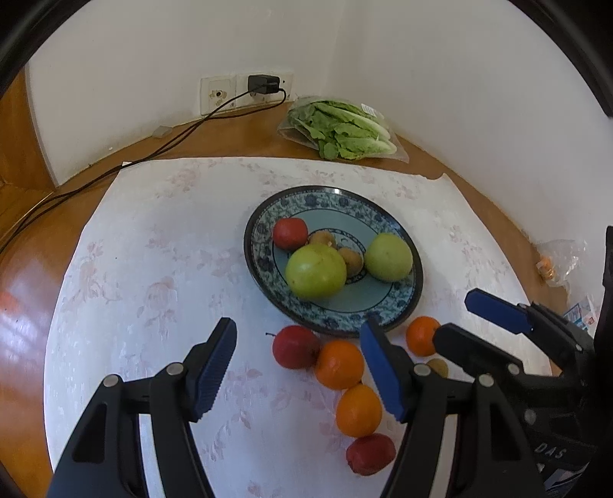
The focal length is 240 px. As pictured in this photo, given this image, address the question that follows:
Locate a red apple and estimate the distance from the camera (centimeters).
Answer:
(295, 347), 14.2 centimeters

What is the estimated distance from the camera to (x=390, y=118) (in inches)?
21.03

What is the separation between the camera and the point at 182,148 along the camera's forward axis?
321 mm

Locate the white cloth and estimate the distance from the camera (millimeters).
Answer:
(153, 268), 184 millimeters

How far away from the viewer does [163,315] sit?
0.16 metres

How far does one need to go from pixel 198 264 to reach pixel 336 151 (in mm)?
282

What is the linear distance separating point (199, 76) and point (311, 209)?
38.3cm

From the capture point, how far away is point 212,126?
0.38 metres

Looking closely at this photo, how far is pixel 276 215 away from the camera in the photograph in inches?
9.27

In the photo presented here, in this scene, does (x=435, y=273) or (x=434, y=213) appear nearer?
(x=435, y=273)

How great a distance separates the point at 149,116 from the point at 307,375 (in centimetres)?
48.1

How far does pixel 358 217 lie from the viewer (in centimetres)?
26.2

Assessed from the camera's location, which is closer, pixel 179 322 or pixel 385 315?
pixel 179 322

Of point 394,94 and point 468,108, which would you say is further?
point 394,94

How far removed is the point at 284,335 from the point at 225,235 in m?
0.12

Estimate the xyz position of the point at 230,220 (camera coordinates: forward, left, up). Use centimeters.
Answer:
(23.5, 7.0, 4.3)

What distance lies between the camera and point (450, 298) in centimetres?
22.5

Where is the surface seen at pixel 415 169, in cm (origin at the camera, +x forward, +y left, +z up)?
(42.1, -24.6, 19.3)

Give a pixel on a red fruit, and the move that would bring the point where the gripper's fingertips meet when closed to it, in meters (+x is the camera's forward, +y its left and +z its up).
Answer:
[371,454], offset (-0.026, -0.046, -0.085)

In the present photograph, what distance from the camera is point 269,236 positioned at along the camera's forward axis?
0.722 ft
